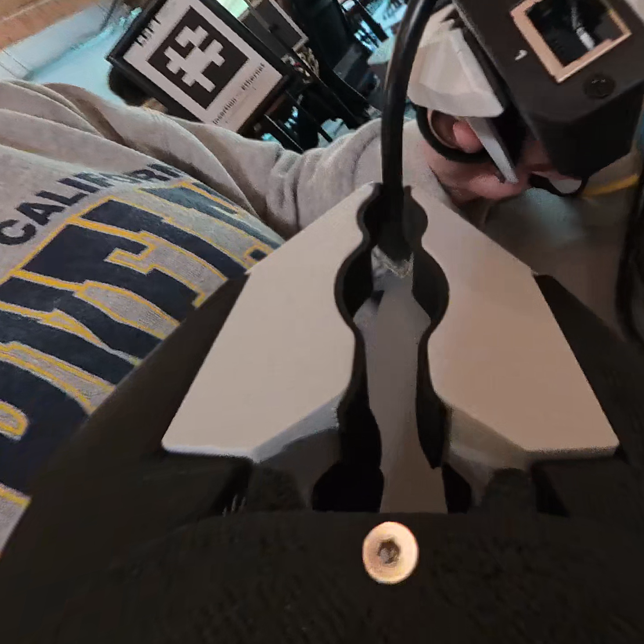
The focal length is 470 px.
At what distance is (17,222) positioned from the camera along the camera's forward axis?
27.1 centimetres

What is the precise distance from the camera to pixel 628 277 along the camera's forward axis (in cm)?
16.8

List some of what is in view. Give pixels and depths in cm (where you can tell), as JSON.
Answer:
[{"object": "switch", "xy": [555, 27], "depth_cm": 6.6}, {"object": "black cord", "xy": [392, 93]}]

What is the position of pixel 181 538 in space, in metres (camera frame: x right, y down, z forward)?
(-0.014, 0.022, 0.060)

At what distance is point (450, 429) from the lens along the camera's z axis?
2.86 inches

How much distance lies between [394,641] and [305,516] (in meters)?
0.015

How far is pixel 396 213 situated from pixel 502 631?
102 millimetres

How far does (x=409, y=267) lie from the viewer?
12.21 inches

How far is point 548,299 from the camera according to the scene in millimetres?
85

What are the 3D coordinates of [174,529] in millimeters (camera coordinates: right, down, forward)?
(-16, 23, 65)

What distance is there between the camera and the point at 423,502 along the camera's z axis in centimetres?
20.1

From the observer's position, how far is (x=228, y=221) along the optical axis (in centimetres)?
32.5

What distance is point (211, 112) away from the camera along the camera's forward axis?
1.016 meters
